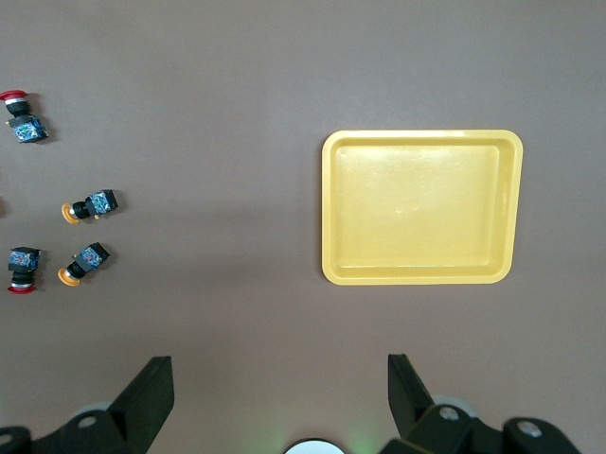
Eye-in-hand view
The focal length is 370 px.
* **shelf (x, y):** not in this picture
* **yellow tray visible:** true
